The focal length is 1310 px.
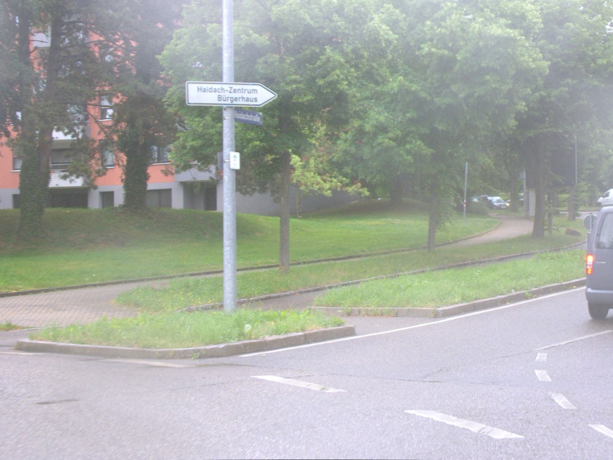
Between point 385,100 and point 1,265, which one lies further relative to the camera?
point 385,100

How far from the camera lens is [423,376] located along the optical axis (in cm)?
1381

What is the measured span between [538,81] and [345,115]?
8.36 meters

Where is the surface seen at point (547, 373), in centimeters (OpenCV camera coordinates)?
(260, 153, 1417)

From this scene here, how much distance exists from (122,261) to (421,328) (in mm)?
19461

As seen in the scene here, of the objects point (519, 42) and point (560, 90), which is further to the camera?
point (560, 90)

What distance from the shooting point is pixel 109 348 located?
1645 cm

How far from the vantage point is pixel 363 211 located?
238 feet

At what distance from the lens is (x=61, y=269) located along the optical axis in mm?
35430

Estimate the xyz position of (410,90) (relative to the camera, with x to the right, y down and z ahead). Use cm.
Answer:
(301, -400, 3780)

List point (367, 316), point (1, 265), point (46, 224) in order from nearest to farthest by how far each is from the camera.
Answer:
point (367, 316) < point (1, 265) < point (46, 224)

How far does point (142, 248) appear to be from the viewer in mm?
42209

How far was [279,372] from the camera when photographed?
46.7 ft

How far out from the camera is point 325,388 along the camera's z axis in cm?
1253

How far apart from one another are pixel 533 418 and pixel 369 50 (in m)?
21.2

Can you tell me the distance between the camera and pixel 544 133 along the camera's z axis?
46.1 meters

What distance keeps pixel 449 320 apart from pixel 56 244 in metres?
24.4

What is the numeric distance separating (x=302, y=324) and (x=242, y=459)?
9452 millimetres

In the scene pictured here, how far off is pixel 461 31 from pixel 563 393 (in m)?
25.8

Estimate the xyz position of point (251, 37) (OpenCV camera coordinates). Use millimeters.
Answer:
(-1225, -4303, 29504)

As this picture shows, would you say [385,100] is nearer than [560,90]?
Yes

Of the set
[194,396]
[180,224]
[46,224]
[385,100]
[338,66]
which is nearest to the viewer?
[194,396]

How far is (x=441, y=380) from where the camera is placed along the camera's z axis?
13631 millimetres
